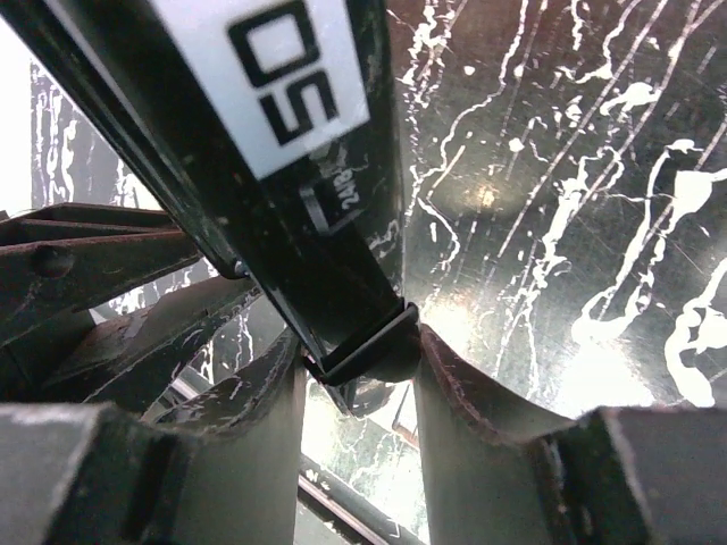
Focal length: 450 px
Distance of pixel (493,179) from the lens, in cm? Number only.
24
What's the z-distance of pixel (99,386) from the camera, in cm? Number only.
12
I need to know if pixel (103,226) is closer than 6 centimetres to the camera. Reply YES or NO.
NO
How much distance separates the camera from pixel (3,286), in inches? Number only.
4
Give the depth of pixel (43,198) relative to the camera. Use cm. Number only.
56
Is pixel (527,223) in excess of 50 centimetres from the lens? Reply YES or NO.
NO
